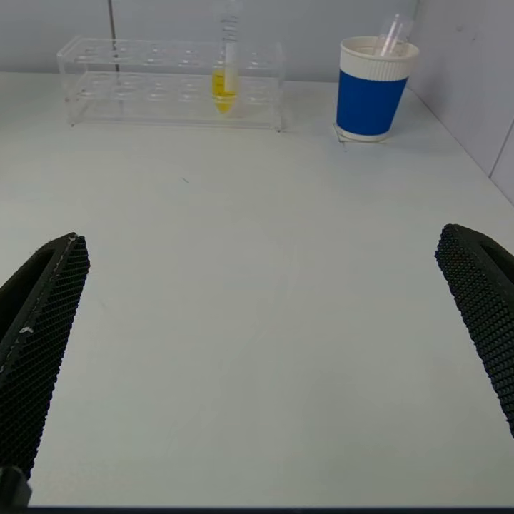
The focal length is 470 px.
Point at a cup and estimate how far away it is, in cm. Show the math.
Location: (374, 73)
Edge pixels: (338, 86), (402, 92)
Apparent size = √((402 - 338)² + (92 - 86)²) = 64 px
Actual size ≈ 6.4 cm
Depth = focal length · actual size / apparent size = 470 · 6.4 / 64 = 47.0 cm
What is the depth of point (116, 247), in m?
0.35
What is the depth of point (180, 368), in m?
0.26
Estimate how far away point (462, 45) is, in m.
0.51
